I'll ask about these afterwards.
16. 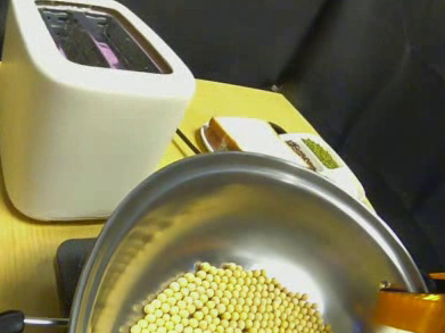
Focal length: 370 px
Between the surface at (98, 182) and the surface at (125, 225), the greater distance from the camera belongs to the surface at (98, 182).
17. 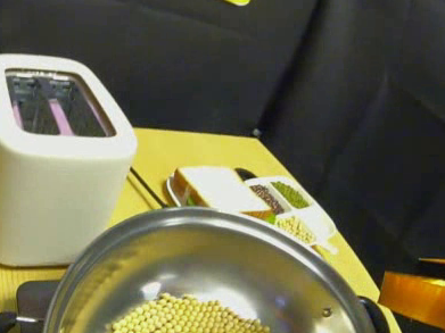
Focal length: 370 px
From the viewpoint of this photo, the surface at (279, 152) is 41 inches away.
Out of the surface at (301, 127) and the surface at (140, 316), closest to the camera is the surface at (140, 316).
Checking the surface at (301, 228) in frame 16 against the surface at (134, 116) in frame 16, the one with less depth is the surface at (134, 116) in frame 16.
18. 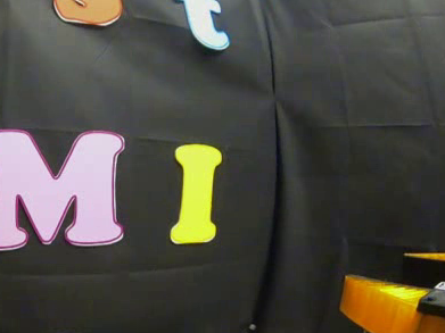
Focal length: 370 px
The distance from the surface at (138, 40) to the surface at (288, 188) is 27 inches.
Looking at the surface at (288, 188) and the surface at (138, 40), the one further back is the surface at (288, 188).
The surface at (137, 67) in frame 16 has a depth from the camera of 11 inches.
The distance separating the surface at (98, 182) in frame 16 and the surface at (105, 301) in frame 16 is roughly 5 inches.
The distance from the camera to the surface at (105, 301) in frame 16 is 7 inches.
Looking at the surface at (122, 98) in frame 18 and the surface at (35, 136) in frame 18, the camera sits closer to the surface at (35, 136) in frame 18.
